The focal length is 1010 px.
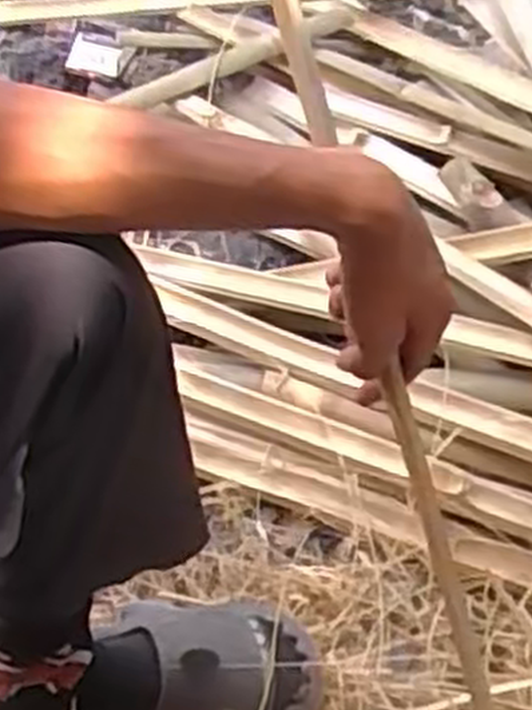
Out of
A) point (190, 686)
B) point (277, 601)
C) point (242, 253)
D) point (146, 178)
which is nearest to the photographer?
point (146, 178)

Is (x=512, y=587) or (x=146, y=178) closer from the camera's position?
(x=146, y=178)

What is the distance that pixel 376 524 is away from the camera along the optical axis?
36.84 inches

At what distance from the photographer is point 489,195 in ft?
3.420

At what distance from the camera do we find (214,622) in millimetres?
861

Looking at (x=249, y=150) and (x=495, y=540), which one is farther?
(x=495, y=540)

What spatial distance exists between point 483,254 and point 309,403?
0.231 meters

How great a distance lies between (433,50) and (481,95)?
91 millimetres

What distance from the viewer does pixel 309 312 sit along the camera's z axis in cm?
100.7

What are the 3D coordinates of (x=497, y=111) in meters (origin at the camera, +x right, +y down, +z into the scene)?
(0.246, -0.260, 1.098)

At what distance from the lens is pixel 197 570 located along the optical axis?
0.921m

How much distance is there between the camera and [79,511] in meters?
0.665

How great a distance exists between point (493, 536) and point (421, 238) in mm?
443

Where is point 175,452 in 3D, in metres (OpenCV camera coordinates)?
(-0.060, 0.065, 0.672)

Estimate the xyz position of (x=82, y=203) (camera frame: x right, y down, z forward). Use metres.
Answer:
(-0.088, -0.073, 0.481)

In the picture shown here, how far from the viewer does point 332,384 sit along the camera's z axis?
0.971 meters

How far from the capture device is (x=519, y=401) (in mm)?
980

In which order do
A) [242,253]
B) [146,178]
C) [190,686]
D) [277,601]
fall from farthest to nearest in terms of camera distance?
1. [242,253]
2. [277,601]
3. [190,686]
4. [146,178]

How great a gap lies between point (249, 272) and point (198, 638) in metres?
0.374

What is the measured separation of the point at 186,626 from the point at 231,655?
50 mm

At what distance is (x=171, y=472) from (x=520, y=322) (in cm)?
42.6

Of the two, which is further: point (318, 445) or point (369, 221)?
point (318, 445)

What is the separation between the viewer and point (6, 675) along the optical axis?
0.757m
